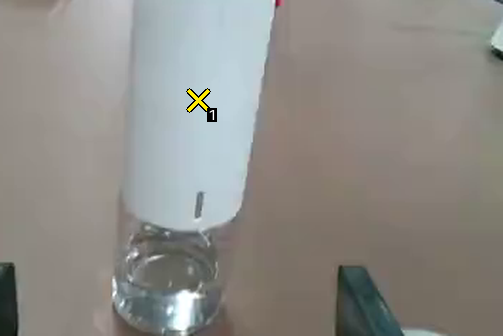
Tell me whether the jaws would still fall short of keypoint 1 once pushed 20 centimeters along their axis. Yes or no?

no

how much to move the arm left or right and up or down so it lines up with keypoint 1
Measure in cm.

0.2 centimeters right, 3.7 centimeters up

